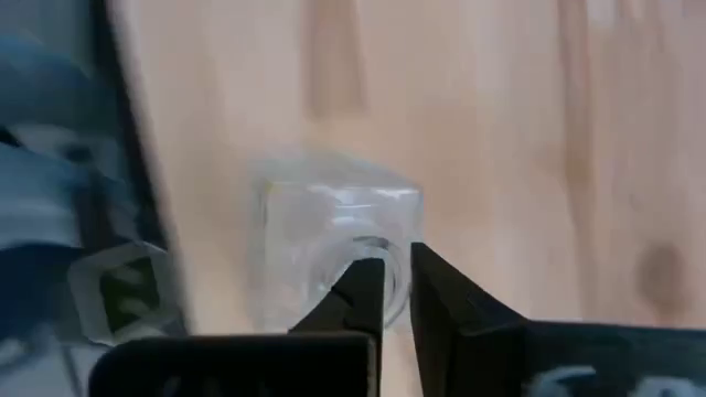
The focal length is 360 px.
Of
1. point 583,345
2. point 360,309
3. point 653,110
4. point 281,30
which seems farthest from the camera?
point 281,30

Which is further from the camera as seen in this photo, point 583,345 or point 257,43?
point 257,43

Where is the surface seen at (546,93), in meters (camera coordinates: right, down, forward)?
(0.068, -0.039, 0.129)

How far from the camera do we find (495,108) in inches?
5.29

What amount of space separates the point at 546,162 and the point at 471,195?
0.098 ft

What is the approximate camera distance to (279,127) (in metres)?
0.156

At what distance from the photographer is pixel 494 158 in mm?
139

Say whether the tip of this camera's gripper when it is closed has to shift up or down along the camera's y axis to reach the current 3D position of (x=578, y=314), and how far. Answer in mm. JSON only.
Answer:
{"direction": "down", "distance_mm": 29}

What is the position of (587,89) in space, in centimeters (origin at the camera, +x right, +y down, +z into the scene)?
(8.1, -3.9, 12.6)

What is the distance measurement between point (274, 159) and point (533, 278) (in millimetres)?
121

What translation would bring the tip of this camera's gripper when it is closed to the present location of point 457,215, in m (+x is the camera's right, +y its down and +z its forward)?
(0.030, -0.012, 0.038)

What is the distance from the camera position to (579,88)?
12.7 cm

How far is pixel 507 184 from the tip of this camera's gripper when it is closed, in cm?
6.2

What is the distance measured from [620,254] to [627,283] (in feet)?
0.042

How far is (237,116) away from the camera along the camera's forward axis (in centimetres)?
15.8

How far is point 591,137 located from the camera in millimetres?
130

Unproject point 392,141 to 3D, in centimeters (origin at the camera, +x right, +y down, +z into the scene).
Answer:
(1.3, -2.3, 14.6)

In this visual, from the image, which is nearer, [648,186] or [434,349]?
[434,349]

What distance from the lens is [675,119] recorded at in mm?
123

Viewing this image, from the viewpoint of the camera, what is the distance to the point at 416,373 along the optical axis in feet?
0.556

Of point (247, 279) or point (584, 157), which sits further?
point (247, 279)

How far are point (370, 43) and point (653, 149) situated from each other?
0.110 m

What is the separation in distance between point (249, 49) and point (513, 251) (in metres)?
0.138

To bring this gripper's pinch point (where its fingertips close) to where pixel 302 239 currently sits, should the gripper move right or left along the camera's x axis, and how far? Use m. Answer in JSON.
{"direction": "left", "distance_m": 0.034}

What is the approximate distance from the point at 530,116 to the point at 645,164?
44 millimetres

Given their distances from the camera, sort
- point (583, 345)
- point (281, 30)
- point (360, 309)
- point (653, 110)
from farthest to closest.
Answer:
point (281, 30) > point (653, 110) > point (360, 309) > point (583, 345)

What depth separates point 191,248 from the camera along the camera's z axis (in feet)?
0.514
